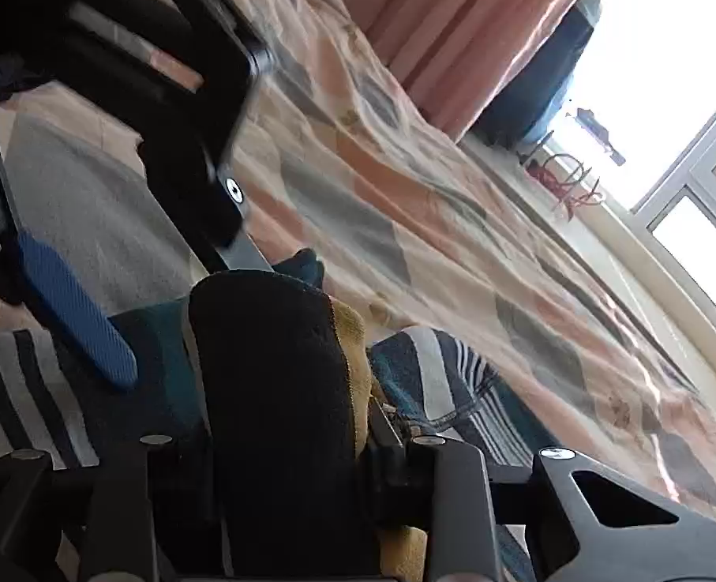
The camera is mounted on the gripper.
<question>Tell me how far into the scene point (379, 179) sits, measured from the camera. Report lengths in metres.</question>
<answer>0.651 m.</answer>
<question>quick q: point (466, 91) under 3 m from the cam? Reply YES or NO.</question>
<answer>YES.</answer>
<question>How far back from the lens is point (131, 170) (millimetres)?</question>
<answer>346 mm.</answer>
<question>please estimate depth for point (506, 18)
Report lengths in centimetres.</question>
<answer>143.5 cm.</answer>
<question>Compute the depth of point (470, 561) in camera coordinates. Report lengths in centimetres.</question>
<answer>6.5 cm.</answer>
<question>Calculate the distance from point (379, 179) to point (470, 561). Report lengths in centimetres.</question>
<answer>60.6 cm.</answer>
